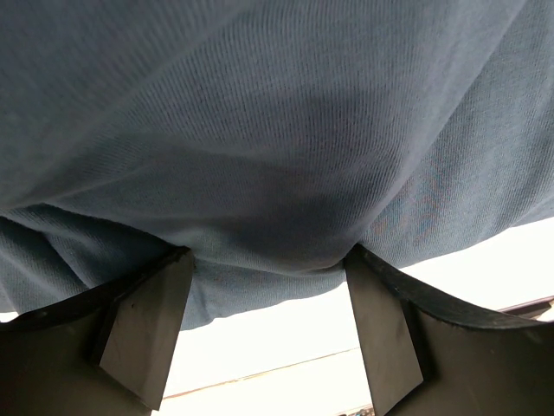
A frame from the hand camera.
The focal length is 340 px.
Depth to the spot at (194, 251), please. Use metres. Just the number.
0.139
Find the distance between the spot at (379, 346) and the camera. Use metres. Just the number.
0.101
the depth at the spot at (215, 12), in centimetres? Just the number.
7.0
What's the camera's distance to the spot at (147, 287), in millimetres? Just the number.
103
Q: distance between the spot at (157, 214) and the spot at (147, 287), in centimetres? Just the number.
2.6
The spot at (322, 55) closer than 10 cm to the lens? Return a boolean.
True
